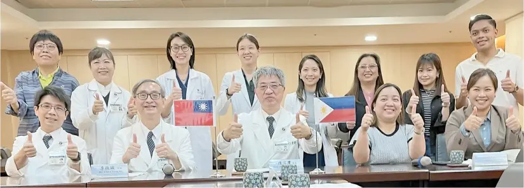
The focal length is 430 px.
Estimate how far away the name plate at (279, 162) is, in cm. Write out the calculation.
Edges: (268, 166), (303, 166)
Physical size across the view ≈ 17.7 cm
Size in pixels = 303 − 268 = 35 px
Depth = focal length × physical size ÷ size in pixels = 430 × 17.7 ÷ 35 = 217.5 cm
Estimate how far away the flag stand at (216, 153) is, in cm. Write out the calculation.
Edges: (216, 126), (212, 177)
Physical size across the view ≈ 26.6 cm
Size in pixels = √((216 − 212)² + (177 − 126)²) = 51 px
Depth = focal length × physical size ÷ size in pixels = 430 × 26.6 ÷ 51 = 224.3 cm
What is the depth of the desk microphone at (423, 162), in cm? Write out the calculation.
Edges: (412, 165), (431, 158)
Physical size across the view ≈ 10.7 cm
Size in pixels = √((431 − 412)² + (165 − 158)²) = 20 px
Depth = focal length × physical size ÷ size in pixels = 430 × 10.7 ÷ 20 = 230.1 cm
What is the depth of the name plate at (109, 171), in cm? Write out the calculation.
Edges: (91, 171), (128, 170)
Physical size across the view ≈ 19.1 cm
Size in pixels = √((128 − 91)² + (171 − 170)²) = 37 px
Depth = focal length × physical size ÷ size in pixels = 430 × 19.1 ÷ 37 = 222.0 cm
